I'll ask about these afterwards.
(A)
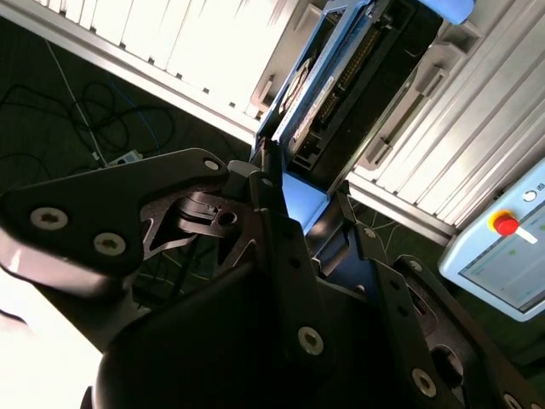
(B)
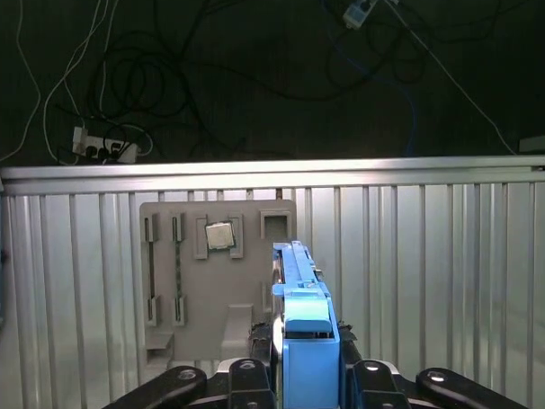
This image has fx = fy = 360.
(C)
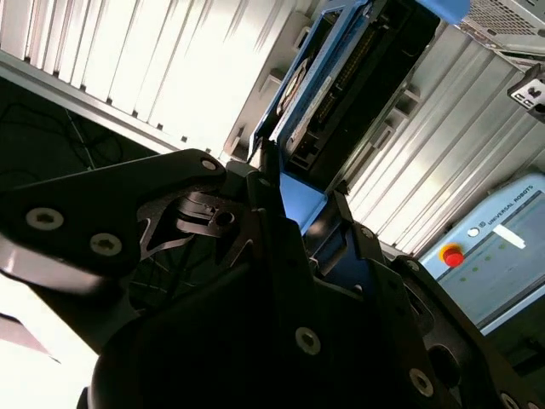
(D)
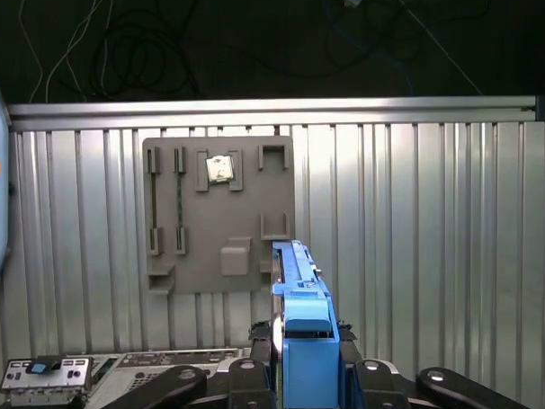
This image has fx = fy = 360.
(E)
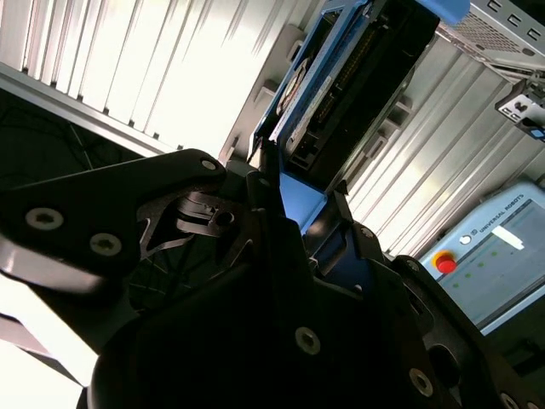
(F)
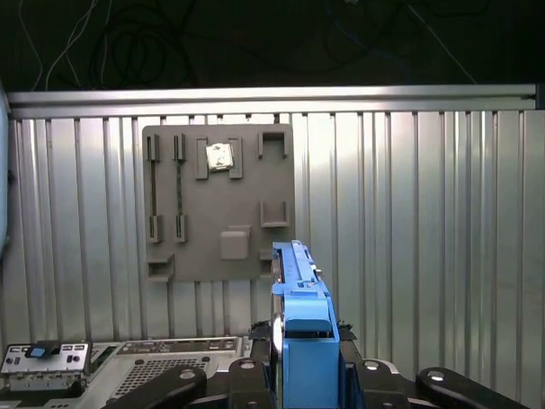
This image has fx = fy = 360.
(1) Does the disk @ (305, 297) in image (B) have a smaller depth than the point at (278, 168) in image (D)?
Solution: Yes.
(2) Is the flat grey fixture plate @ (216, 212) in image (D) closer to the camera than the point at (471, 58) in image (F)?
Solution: Yes.
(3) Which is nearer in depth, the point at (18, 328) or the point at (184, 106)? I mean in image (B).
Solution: The point at (18, 328).
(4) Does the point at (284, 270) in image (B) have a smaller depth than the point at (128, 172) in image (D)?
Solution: Yes.
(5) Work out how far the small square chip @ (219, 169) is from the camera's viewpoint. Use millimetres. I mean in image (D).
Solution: 482 mm.
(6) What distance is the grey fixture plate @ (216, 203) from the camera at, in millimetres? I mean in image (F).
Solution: 494 mm.
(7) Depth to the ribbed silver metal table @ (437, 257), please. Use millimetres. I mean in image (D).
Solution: 518 mm.
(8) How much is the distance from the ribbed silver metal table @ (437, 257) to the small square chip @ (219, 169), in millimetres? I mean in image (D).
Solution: 340 mm.
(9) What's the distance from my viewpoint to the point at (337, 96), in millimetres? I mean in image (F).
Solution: 503 mm.
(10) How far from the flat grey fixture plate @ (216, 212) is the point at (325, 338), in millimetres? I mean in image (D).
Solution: 377 mm.
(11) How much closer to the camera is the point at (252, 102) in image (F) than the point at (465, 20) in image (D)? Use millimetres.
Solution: 832 mm.
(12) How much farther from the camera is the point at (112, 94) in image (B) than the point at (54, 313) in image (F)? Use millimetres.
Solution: 785 mm.
